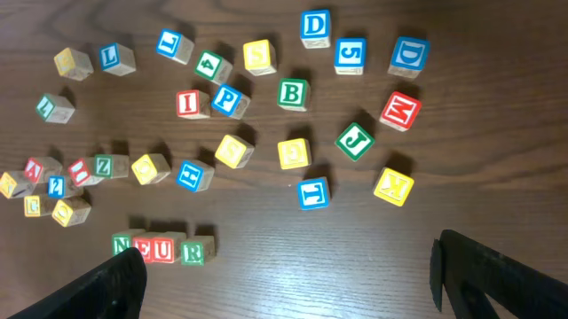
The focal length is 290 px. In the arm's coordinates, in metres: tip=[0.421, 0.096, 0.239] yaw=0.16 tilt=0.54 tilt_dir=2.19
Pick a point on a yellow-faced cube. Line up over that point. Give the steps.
Yellow-faced cube: pixel (295, 155)
Spot straight below the gripper: (336, 198)
Offset right in the image ≈ -0.042 m
Offset up in the image ≈ 0.048 m
Image right, in the arm's axes = (cos(yaw), sin(yaw)) = (cos(0.16), sin(0.16)) = (0.987, 0.159)
Image up, in the arm's axes = (-sin(yaw), cos(yaw)) = (-0.159, 0.987)
Move = offset right × image right + offset up × image up = -0.042 × (0.987, 0.159) + 0.048 × (-0.159, 0.987) = (-0.049, 0.041) m
New position = tip + move = (0.421, 0.096) + (-0.049, 0.041) = (0.372, 0.137) m
Length of the move = √((-0.049)² + 0.041²) = 0.064 m
Already lined up (within 0.02 m)? 0.064 ≥ 0.02, so no
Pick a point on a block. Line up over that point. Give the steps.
Block: pixel (393, 186)
Spot straight below the gripper: (336, 198)
Offset right in the image ≈ 0.058 m
Offset up in the image ≈ 0.017 m
Image right, in the arm's axes = (cos(yaw), sin(yaw)) = (cos(0.16), sin(0.16)) = (0.987, 0.159)
Image up, in the arm's axes = (-sin(yaw), cos(yaw)) = (-0.159, 0.987)
Move = offset right × image right + offset up × image up = 0.058 × (0.987, 0.159) + 0.017 × (-0.159, 0.987) = (0.055, 0.026) m
New position = tip + move = (0.421, 0.096) + (0.055, 0.026) = (0.476, 0.122) m
Length of the move = √(0.055² + 0.026²) = 0.061 m
Already lined up (within 0.02 m)? 0.061 ≥ 0.02, so no
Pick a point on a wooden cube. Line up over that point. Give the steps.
Wooden cube: pixel (74, 65)
Spot straight below the gripper: (336, 198)
Offset right in the image ≈ -0.352 m
Offset up in the image ≈ 0.175 m
Image right, in the arm's axes = (cos(yaw), sin(yaw)) = (cos(0.16), sin(0.16)) = (0.987, 0.159)
Image up, in the arm's axes = (-sin(yaw), cos(yaw)) = (-0.159, 0.987)
Move = offset right × image right + offset up × image up = -0.352 × (0.987, 0.159) + 0.175 × (-0.159, 0.987) = (-0.375, 0.117) m
New position = tip + move = (0.421, 0.096) + (-0.375, 0.117) = (0.046, 0.213) m
Length of the move = √((-0.375)² + 0.117²) = 0.393 m
Already lined up (within 0.02 m)? 0.393 ≥ 0.02, so no
